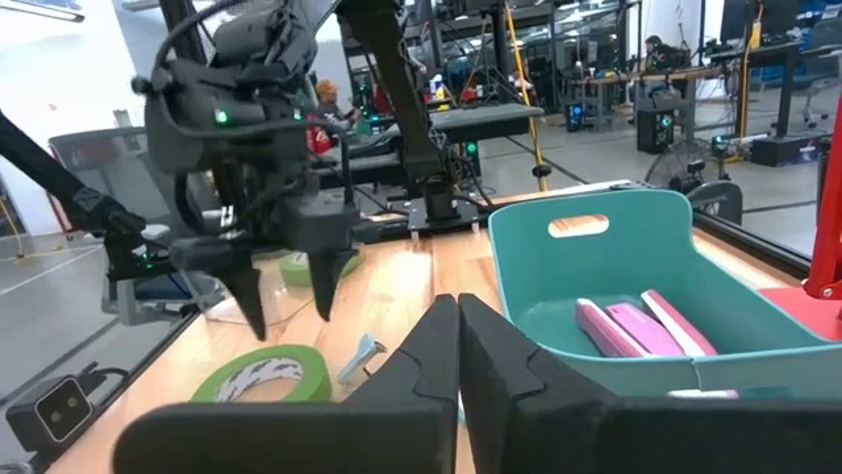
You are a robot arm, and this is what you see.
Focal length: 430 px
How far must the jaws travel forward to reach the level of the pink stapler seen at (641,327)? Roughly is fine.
Close to 0.21 meters.
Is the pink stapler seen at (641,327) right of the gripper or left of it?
I'd say right.
